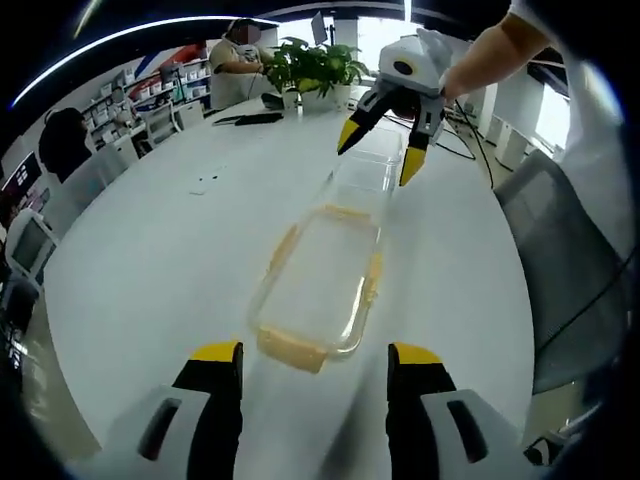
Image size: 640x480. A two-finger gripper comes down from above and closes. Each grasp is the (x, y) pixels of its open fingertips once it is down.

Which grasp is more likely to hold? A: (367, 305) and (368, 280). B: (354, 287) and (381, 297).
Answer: B

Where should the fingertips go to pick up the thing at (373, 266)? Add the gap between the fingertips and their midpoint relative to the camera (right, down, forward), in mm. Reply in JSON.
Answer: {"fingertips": [[346, 276], [394, 289]], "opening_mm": 53, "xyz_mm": [57, 37, 214]}

